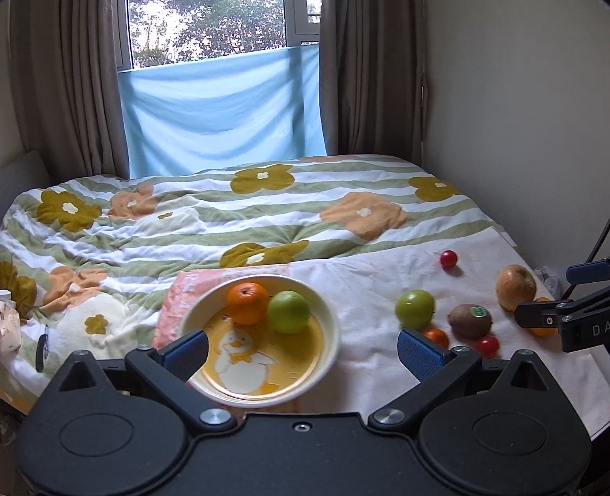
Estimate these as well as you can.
### Please report the distance between the lens and the bowl at <332, 326>. Report lengths in centimeters. Return JSON.
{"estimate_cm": 33.8}

### Estimate the distance that separates point <356, 183> and the bowl at <332, 326>. Report lengths in centimeters. Return JSON.
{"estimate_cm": 89.9}

### i need the depth for point <422, 67>
Report lengths in centimeters. Return JSON.
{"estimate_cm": 124.6}

### I'd like to know which is nearer the camera: point <435, 309> or point <356, 183>. Return JSON.
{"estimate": "point <435, 309>"}

### From where this photo was taken, how far away is point <254, 109>, in centimeters? Return JSON.
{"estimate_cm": 146.0}

### From the camera, how far is point <140, 51>, in centimeters? Return JSON.
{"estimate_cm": 113.6}

